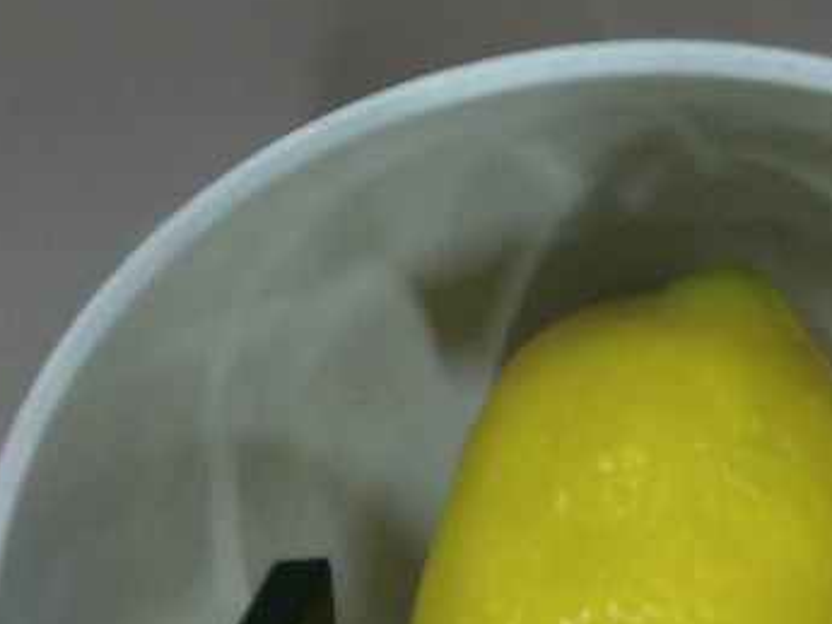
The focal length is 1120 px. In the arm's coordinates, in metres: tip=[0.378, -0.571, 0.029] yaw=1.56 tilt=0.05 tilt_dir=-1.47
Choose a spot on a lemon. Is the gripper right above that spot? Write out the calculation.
Lemon: at (657, 569)
Where the gripper would land: (666, 576)
Gap right in the picture ≈ -0.001 m
Gap up in the picture ≈ 0.017 m
Picture right, in the arm's axes = (cos(yaw), sin(yaw)) = (cos(1.56), sin(1.56)) = (0.011, 1.000)
Picture up, in the arm's axes = (-sin(yaw), cos(yaw)) = (-1.000, 0.011)
Move = gap right · picture right + gap up · picture up = -0.001 · (0.011, 1.000) + 0.017 · (-1.000, 0.011) = (-0.017, -0.001) m
Target = tip + move = (0.378, -0.571) + (-0.017, -0.001) = (0.361, -0.572) m
Length of the move = √((-0.017)² + (-0.001)²) = 0.017 m
Lined up (within 0.02 m)? 0.017 < 0.02, so yes
